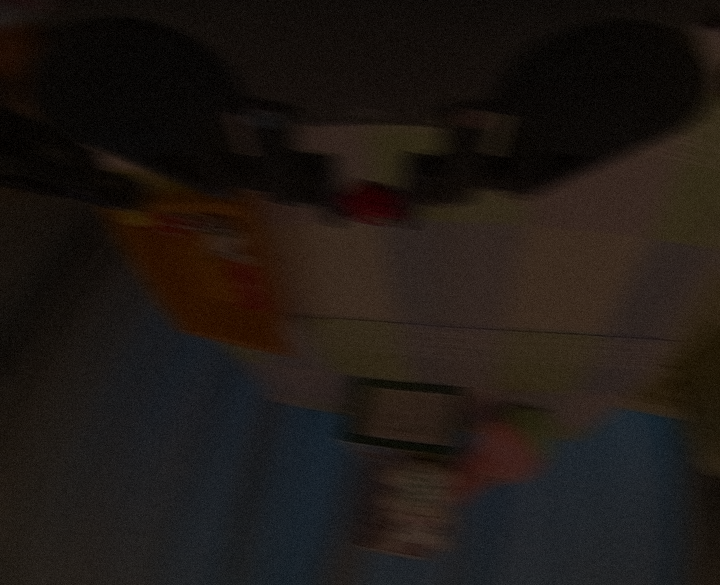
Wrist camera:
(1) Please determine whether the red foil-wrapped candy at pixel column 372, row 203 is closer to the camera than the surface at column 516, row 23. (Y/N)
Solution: N
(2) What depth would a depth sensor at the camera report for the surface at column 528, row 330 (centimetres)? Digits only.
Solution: 43.8
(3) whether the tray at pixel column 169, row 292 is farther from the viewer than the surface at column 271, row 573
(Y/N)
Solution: N
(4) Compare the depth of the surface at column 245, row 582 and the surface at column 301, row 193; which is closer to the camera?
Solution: surface at column 301, row 193
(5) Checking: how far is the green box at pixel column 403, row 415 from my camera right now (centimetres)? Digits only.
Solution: 58.3
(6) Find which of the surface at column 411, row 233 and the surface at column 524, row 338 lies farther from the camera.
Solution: surface at column 524, row 338
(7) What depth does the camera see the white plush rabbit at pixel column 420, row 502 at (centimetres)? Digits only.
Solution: 51.4
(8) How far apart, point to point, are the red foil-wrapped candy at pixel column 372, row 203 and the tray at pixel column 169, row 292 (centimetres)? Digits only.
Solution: 46.8
